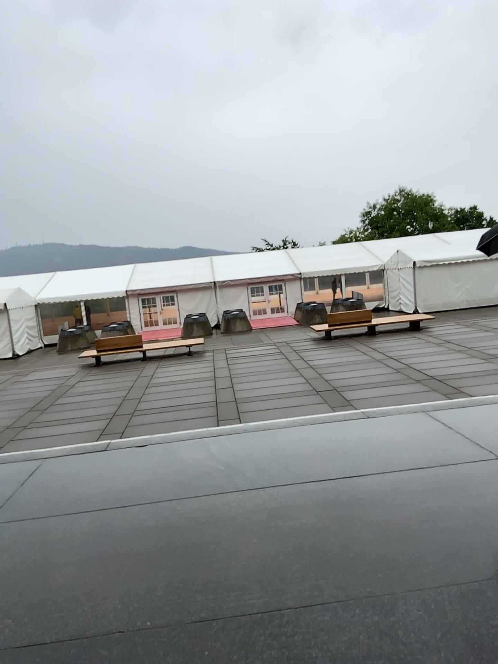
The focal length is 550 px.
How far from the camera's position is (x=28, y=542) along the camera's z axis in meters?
3.22

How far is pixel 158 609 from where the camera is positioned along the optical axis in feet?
8.03

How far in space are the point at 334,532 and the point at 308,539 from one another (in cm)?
16

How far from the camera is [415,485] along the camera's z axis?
3.50 meters

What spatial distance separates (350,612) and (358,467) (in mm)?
1664

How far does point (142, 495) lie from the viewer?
12.4 feet

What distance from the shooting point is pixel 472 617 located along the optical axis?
218 cm

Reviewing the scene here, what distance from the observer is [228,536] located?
10.0 feet

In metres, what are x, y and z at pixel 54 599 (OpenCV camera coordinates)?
(-0.92, 1.27, 2.60)

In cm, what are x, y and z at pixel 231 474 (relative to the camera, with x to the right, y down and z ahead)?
(-14, 105, 399)

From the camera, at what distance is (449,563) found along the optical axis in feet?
8.44

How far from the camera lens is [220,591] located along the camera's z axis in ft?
8.33

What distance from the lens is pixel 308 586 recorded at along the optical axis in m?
2.50

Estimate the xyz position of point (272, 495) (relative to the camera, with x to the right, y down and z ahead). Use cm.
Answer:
(14, 107, 356)
